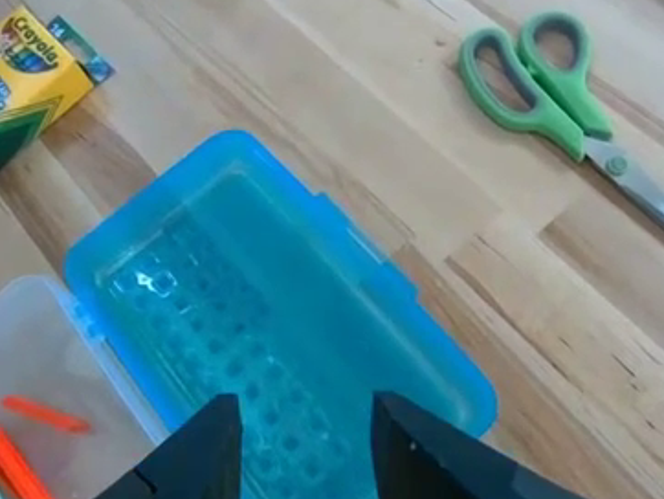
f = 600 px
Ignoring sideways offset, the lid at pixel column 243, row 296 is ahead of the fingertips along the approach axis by 232 millimetres.
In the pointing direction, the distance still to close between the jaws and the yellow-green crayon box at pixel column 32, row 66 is 328 millimetres.
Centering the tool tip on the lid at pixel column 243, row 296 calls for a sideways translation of 20 millimetres to the left.
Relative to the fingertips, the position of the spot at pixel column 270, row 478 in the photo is lower.
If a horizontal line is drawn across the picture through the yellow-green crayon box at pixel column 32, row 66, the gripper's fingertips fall below it.
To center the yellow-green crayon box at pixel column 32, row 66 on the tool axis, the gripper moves 161 millimetres to the left and 71 millimetres up.
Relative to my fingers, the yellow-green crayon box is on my left.
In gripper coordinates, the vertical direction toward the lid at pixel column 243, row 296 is down.
